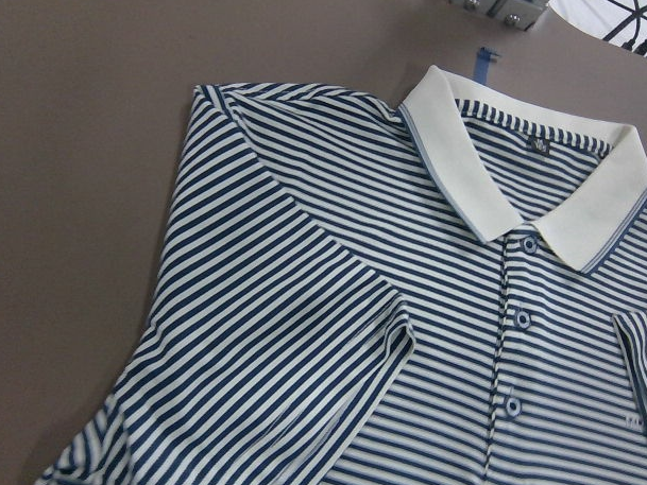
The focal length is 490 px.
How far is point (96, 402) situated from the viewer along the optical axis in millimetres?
229

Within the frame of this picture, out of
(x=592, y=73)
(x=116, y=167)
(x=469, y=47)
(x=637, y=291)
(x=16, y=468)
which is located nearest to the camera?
(x=16, y=468)

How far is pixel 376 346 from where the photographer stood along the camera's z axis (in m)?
0.262

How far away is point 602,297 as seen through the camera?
1.032 feet

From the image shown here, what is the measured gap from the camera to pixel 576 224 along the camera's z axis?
0.320 m

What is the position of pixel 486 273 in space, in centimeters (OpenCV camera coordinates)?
(9.8, 1.9, 29.7)

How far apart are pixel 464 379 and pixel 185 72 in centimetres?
23.7

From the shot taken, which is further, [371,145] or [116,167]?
[371,145]

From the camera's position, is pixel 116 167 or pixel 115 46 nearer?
pixel 116 167

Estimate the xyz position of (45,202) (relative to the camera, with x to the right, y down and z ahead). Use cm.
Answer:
(-13.9, -2.0, 24.9)

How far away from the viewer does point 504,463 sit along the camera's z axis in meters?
0.260

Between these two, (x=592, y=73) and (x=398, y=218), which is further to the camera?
(x=592, y=73)

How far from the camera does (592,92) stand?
1.217 feet

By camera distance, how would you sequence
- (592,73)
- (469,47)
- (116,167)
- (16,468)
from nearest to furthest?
(16,468)
(116,167)
(469,47)
(592,73)

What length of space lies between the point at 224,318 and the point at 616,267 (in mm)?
256

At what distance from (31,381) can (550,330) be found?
0.906ft

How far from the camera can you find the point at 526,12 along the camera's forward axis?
354 mm

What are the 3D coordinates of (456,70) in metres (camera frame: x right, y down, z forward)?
(0.093, -0.120, 0.345)

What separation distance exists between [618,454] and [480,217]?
0.516 ft

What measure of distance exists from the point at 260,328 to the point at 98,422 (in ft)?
0.272

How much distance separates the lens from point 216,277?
0.832 ft

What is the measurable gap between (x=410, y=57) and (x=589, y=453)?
26.9 centimetres

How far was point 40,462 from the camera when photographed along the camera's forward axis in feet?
0.710
